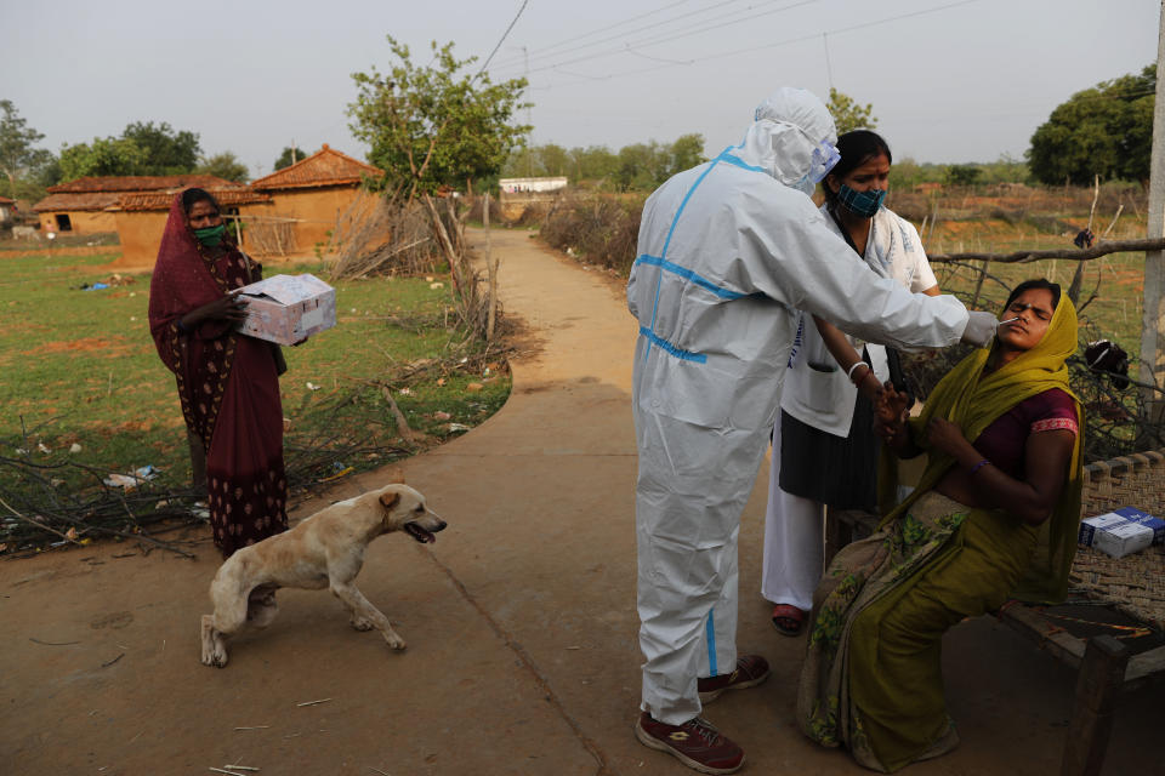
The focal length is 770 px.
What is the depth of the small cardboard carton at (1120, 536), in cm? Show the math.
Opposite edges: (1079, 543), (1161, 521)
Real size ~ 31.9 cm
Size in pixels = sqrt((1161 - 1079)**2 + (543 - 521)**2) = 85 px
Depth = focal length * real size / size in pixels = 770 * 31.9 / 85 = 289.0 cm
